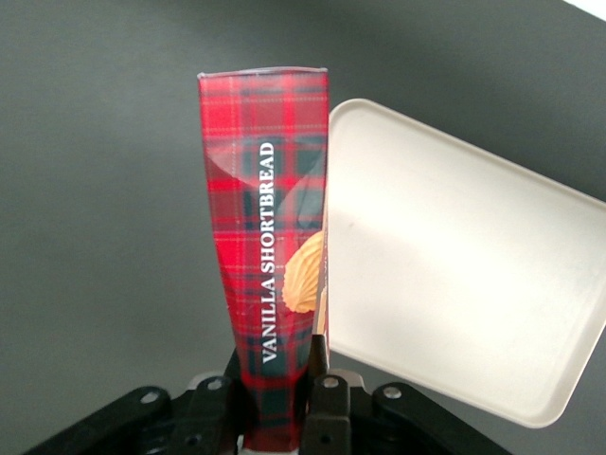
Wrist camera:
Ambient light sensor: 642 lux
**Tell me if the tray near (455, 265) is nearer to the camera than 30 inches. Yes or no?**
yes

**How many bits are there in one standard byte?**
Eight bits

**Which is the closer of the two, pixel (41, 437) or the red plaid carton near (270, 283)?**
the red plaid carton near (270, 283)

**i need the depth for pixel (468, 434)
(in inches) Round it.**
roughly 4 inches

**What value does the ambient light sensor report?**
The ambient light sensor reports 642 lux.

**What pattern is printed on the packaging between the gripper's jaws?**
A red and dark plaid

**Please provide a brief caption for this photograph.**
Gripper with shortbread carton beside a tray

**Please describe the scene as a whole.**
A black gripper at the bottom of the view has its jaws around a red plaid carton labelled "Vanilla Shortbread". To the right of the carton is an empty cream tray with rounded corners. The background is a plain dark grey surface.

